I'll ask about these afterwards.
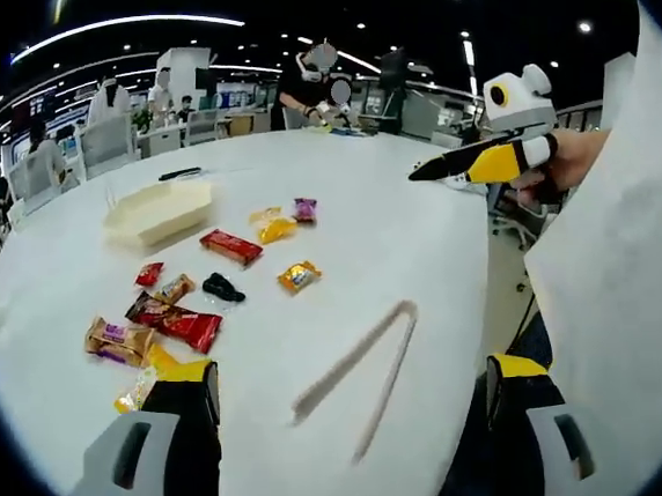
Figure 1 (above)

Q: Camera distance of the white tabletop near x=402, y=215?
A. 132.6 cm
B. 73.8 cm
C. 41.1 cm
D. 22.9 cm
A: C
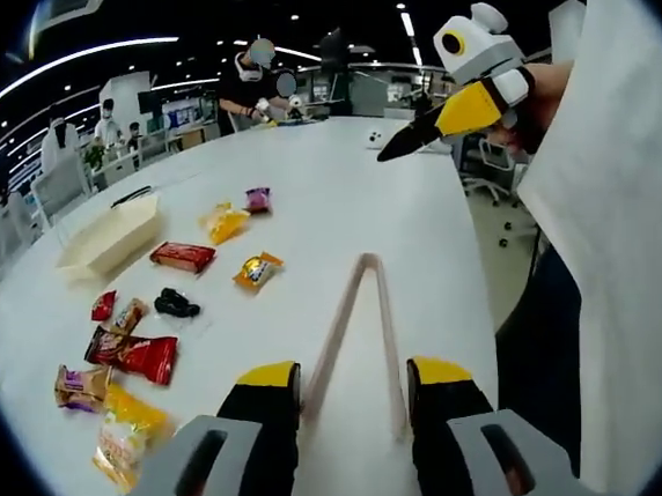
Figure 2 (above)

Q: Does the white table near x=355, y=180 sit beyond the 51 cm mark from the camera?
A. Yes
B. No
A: B
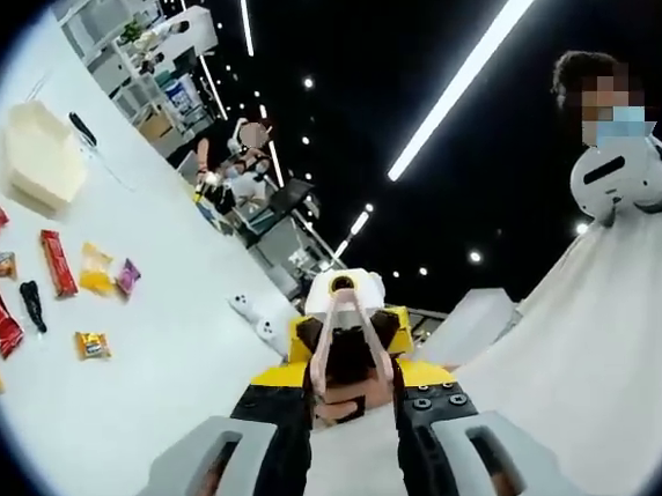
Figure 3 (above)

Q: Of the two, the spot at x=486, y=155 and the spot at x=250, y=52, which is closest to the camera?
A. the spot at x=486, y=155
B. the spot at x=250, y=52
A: A
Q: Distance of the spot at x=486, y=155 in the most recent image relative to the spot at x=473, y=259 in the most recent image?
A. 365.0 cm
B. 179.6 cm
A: B
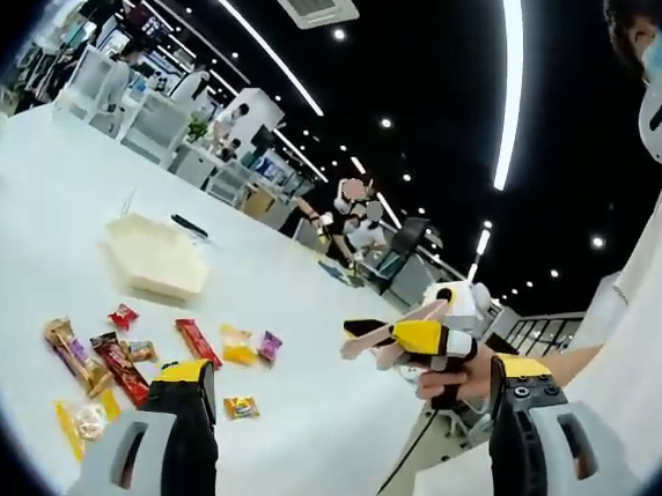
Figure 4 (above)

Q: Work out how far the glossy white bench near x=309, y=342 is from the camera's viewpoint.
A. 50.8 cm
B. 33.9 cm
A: A
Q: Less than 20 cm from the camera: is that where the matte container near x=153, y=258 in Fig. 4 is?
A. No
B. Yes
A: A
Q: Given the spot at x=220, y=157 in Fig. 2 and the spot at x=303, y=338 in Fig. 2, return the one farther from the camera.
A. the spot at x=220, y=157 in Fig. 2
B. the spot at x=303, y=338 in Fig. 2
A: A
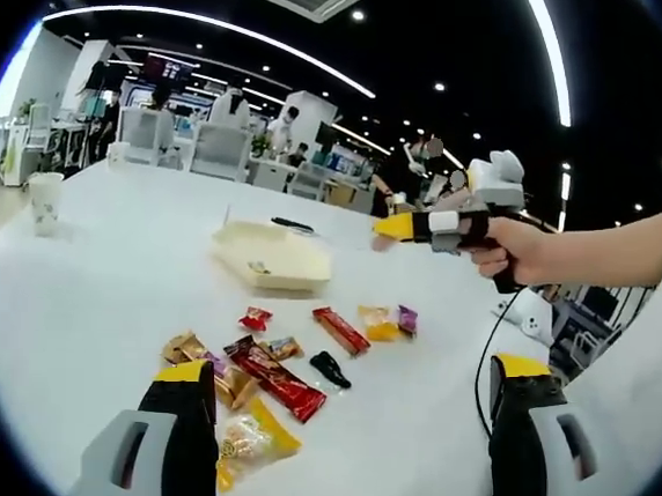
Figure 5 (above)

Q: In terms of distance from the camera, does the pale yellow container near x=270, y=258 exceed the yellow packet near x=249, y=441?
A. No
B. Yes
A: B
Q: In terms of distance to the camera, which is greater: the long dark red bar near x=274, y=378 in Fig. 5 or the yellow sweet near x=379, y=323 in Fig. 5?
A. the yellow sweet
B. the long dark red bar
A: A
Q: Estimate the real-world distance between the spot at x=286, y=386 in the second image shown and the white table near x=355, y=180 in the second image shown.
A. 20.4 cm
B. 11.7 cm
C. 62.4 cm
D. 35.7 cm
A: D
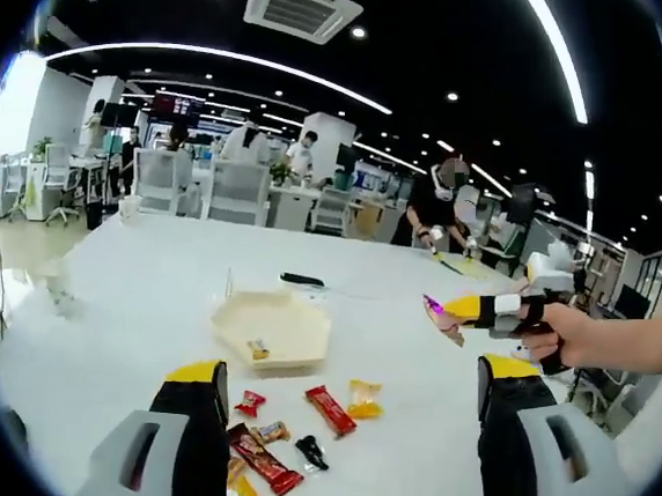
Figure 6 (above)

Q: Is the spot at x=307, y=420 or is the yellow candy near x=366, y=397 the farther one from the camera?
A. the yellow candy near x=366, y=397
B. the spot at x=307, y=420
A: A
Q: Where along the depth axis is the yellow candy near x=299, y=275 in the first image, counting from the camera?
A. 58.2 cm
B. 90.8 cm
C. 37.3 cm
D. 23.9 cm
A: D
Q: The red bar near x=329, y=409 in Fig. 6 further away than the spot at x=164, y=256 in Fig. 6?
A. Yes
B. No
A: B
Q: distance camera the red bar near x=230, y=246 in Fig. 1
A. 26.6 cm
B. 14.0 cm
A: A
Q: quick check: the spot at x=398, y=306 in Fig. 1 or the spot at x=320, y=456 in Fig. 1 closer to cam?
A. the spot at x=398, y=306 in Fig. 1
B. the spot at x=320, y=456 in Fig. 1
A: B
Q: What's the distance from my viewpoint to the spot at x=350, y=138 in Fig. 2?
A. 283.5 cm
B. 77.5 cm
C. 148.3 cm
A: B
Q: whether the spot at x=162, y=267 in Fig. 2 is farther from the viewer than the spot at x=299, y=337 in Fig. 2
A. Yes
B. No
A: A
